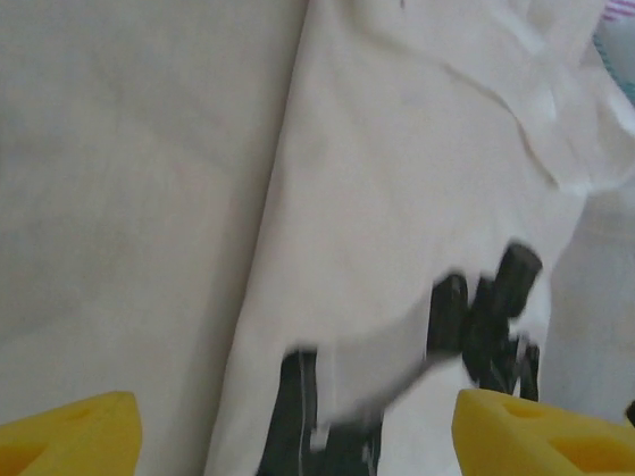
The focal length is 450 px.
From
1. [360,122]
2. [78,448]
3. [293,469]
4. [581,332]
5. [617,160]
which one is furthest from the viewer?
[581,332]

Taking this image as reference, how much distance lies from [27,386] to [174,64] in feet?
0.36

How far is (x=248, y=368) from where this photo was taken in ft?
0.52

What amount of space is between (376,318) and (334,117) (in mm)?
86

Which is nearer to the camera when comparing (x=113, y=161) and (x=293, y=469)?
(x=113, y=161)

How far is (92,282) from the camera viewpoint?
0.448 feet

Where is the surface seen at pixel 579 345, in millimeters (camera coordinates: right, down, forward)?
(250, 103, 435)

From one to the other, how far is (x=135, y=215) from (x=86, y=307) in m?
0.03

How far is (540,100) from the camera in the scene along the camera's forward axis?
260 mm

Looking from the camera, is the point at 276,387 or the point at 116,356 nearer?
the point at 116,356

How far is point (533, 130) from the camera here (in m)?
0.26

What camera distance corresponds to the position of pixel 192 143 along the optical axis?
15.2cm

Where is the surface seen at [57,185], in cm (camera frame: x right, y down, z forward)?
(-7.6, -1.5, 12.6)

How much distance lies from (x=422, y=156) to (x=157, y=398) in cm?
15.2

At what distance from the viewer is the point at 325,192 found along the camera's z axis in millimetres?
180

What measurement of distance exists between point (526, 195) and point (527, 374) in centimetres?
11.0

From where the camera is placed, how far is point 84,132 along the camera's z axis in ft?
0.42

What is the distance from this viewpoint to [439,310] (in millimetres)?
211

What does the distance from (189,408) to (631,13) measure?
40.3 cm

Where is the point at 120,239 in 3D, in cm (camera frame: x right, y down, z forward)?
(-6.4, 0.0, 14.1)

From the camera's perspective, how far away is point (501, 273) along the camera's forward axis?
0.24 meters

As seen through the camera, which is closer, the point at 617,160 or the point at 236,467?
the point at 236,467

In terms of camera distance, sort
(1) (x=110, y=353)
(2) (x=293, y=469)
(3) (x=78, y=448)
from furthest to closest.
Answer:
(2) (x=293, y=469), (1) (x=110, y=353), (3) (x=78, y=448)
